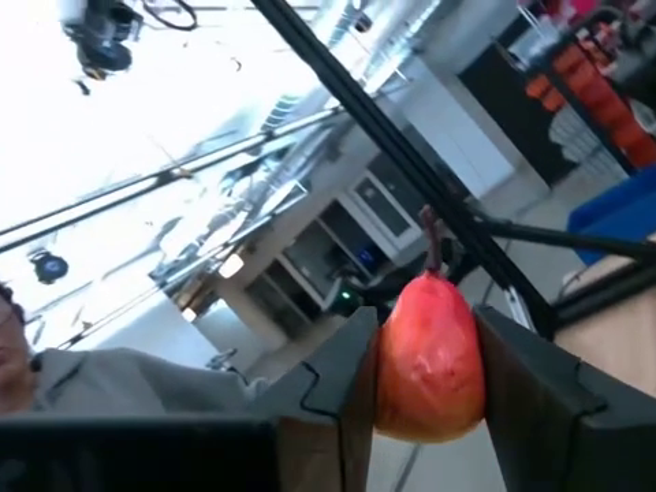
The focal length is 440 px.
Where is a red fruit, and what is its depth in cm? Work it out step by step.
Pixel: (429, 369)
Edges: (384, 325), (475, 328)
Size in the image = √((475 − 384)² + (328 − 325)²) = 91 px
True size ≈ 2.0 cm
Depth = focal length × true size / size in the image = 440 × 2.0 / 91 = 9.7 cm
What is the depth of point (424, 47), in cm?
515.5
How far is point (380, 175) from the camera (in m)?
5.57
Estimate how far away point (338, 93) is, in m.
0.70
